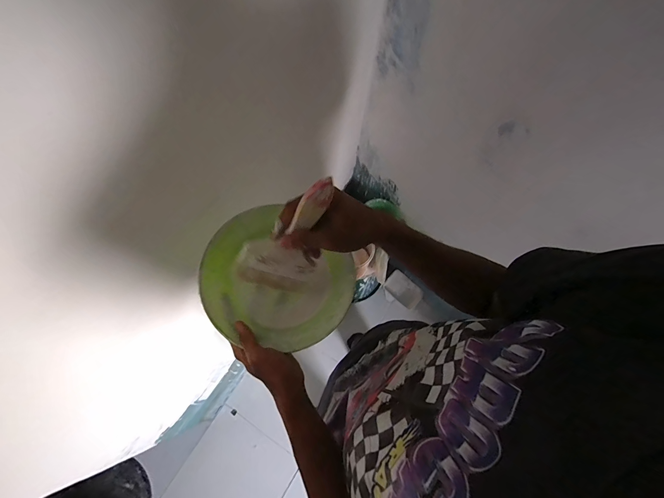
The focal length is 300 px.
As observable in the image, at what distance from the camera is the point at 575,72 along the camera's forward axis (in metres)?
0.459

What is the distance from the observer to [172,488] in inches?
47.51

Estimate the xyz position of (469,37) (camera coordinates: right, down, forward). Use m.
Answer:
(0.253, -0.390, 0.554)

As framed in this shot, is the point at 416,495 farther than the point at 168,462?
No

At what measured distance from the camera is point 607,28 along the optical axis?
35.9 centimetres

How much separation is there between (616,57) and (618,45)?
2.2 centimetres

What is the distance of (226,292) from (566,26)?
0.582 meters

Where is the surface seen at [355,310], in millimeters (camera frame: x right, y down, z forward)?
(111, 291, 1425)

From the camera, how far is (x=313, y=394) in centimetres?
134.1

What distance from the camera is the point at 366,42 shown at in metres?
0.698

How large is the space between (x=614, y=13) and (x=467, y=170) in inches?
19.91

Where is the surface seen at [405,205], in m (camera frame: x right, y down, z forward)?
(0.263, -0.157, 1.085)

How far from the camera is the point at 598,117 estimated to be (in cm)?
50.7

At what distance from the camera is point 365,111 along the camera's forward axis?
2.883 ft

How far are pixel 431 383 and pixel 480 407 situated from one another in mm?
78

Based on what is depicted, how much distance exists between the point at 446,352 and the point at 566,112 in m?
0.516

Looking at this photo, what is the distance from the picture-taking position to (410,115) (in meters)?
0.790

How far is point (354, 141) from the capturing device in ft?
3.357

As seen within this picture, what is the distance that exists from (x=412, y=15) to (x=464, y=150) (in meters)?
0.326

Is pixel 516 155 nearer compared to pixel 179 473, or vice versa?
pixel 516 155

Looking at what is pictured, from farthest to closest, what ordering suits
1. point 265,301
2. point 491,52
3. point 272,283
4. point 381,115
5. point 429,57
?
point 381,115
point 429,57
point 491,52
point 265,301
point 272,283

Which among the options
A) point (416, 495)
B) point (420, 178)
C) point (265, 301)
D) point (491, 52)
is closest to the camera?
point (416, 495)
